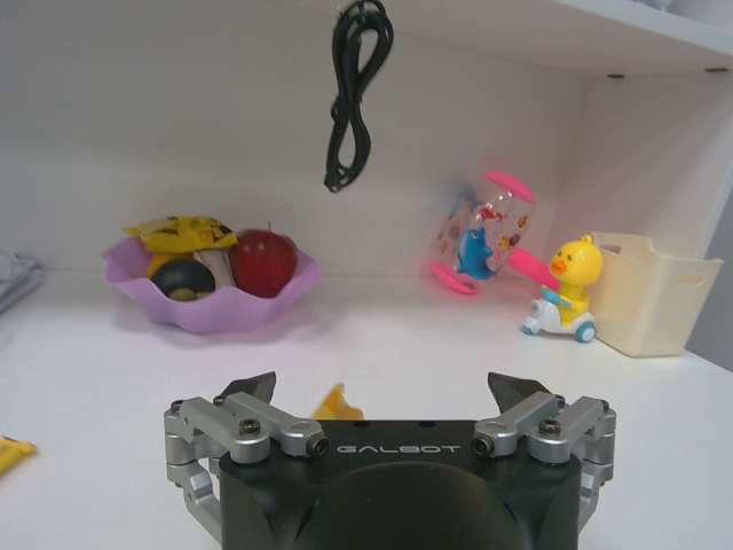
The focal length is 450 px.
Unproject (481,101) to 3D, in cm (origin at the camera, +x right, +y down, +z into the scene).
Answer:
(16.8, -25.0, 62.9)

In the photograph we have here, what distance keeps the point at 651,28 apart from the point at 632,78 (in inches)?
8.99

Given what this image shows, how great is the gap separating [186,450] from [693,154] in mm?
635

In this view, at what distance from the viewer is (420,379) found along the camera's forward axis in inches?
15.79

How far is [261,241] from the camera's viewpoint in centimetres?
47.3

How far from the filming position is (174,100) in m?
0.513

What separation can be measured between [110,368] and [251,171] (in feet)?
0.992

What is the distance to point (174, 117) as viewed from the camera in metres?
0.519

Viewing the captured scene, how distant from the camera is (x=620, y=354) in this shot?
52.0cm

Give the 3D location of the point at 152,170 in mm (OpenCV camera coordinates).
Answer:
(-248, -129, 530)

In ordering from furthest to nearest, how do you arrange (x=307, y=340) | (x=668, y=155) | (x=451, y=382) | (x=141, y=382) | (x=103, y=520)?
(x=668, y=155), (x=307, y=340), (x=451, y=382), (x=141, y=382), (x=103, y=520)

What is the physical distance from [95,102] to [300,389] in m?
0.396

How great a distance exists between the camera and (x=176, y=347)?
15.64 inches

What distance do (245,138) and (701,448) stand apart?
55.4 centimetres

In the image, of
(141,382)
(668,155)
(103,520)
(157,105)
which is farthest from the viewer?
(668,155)

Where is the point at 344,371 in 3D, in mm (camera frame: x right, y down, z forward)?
(-16, 82, 397)

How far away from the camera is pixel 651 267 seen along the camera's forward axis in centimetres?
48.6

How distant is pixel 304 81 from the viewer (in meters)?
0.549

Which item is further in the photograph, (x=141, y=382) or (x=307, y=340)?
(x=307, y=340)

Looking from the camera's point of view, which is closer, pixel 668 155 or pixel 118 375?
pixel 118 375

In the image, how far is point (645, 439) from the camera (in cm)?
36.0

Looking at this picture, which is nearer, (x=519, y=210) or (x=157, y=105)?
(x=157, y=105)

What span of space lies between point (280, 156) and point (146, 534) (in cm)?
44.9
